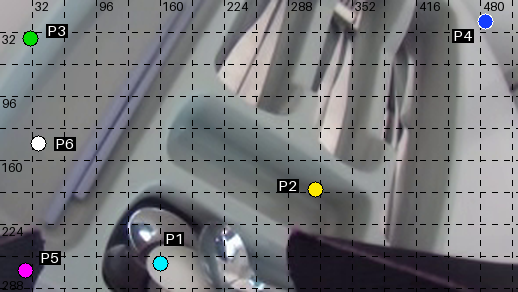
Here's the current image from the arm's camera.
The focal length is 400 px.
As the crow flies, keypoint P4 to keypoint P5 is 82.0 cm.
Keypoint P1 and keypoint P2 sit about 9.8 cm from each other.
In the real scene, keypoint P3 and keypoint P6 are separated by 5.9 cm, point to point.
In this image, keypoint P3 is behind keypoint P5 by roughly 9.0 cm.
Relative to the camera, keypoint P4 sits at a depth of 66.7 cm.
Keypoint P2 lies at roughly 23.3 cm from the camera.
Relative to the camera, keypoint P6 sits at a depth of 19.2 cm.
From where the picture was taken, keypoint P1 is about 18.7 cm away.
